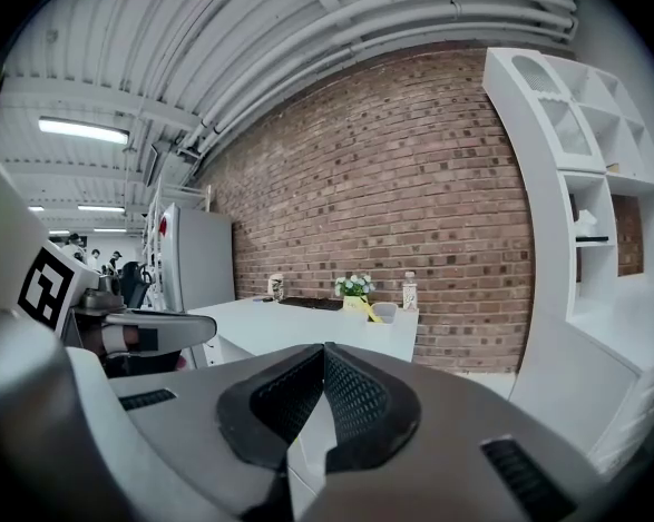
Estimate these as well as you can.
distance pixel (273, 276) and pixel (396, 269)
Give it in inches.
29.2 inches or so.
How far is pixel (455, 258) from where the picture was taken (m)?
Roughly 0.674 meters.
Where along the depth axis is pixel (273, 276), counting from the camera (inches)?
I'd estimate 42.1 inches.
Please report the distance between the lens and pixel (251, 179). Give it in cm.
137.4 centimeters.
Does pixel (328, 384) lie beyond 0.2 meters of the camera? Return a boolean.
false
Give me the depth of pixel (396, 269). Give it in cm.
It's 81.6 centimeters away.
